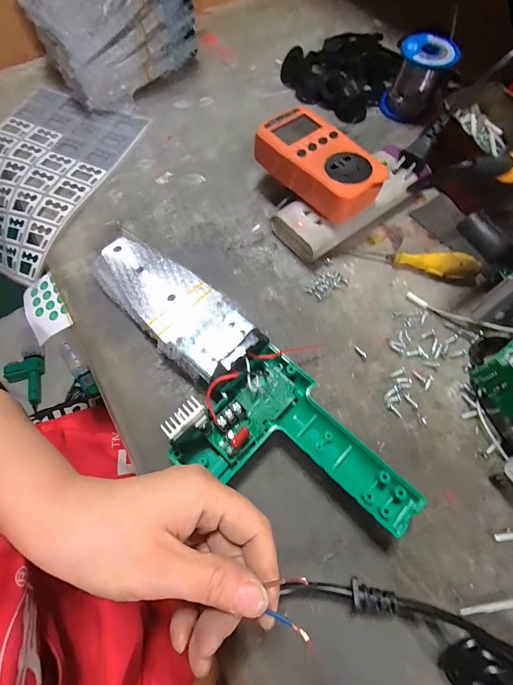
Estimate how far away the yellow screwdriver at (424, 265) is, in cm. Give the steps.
Opposite edges: (348, 255), (471, 255)
Physical span across the line of sight ≈ 12.2 cm
Apparent span = 471 - 348 = 123 px
Focal length ≈ 320 px
Distance = focal length · physical span / apparent span = 320 · 12.2 / 123 = 31.7 cm
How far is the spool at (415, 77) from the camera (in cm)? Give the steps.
Opposite edges: (442, 36), (387, 117)
Physical span across the line of sight ≈ 11.9 cm
Apparent span = √((442 - 387)² + (117 - 36)²) = 98 px
Distance = focal length · physical span / apparent span = 320 · 11.9 / 98 = 38.9 cm
